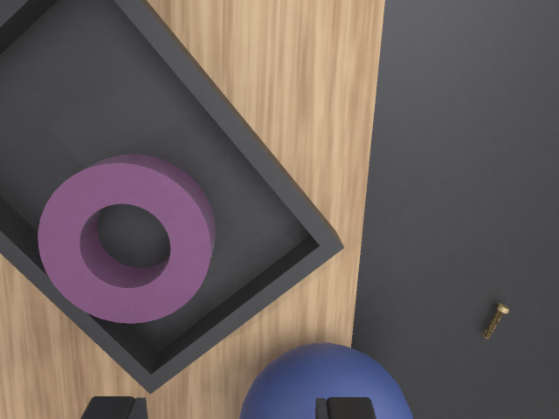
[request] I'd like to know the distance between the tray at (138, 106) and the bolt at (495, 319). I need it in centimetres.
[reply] Roughly 17.1 cm in a straight line.
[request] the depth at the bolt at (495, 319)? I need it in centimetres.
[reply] It's roughly 20.6 cm from the lens.
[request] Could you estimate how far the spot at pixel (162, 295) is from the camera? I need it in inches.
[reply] The depth is 6.9 in.
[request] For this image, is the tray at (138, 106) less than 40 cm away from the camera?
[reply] Yes.
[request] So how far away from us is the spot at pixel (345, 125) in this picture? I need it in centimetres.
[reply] Maybe 18.4 cm.
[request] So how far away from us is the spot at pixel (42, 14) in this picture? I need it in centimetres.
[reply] About 16.6 cm from the camera.
